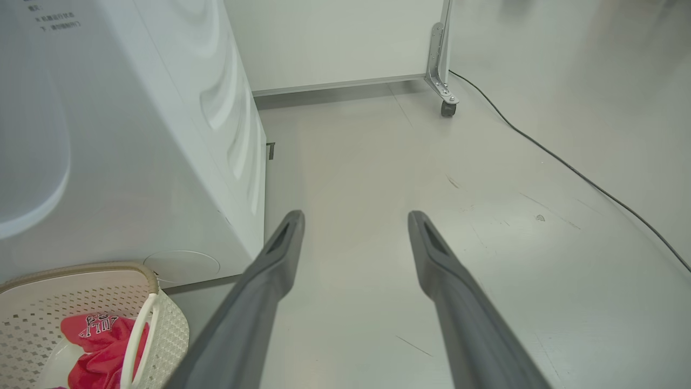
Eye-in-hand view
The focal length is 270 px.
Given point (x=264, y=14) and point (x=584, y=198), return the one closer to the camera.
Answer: point (x=584, y=198)
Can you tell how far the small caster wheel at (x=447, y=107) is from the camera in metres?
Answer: 0.814 m
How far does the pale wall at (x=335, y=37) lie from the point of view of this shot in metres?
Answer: 0.771 m
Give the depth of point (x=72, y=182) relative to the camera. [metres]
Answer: 0.271 m
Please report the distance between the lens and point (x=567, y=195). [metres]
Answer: 0.594 m
